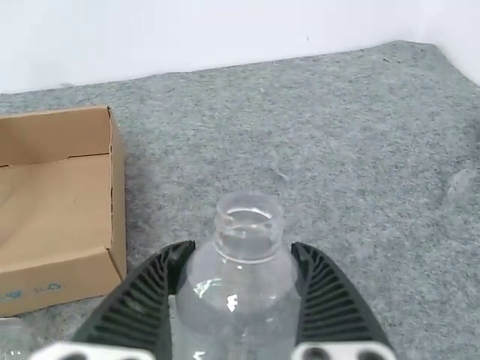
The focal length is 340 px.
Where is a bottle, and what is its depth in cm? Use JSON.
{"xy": [237, 299], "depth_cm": 10.3}
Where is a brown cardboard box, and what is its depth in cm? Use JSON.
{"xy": [62, 191], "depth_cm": 30.4}
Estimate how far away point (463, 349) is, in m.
0.23
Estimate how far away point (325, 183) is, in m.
0.34
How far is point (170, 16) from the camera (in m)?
0.41
